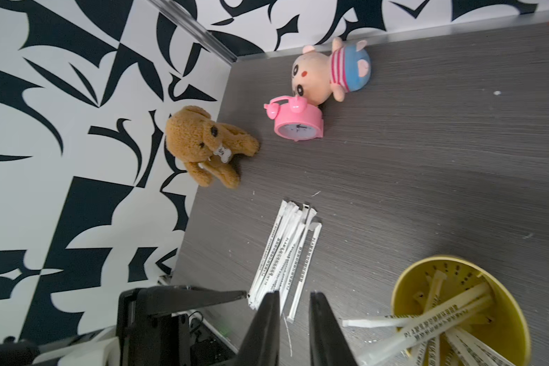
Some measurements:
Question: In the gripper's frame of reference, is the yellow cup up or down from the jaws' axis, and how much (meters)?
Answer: In the gripper's frame, the yellow cup sits relative to its pointing line, up or down, at 0.135 m down.

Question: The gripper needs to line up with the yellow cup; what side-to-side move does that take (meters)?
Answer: I need to move sideways to line up with the yellow cup, and the move is 0.211 m to the right.

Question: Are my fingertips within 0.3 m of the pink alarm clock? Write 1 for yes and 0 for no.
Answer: 0

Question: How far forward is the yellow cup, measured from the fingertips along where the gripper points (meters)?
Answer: Depth-wise, along the approach, the yellow cup lies in front of the fingers by 0.086 m.

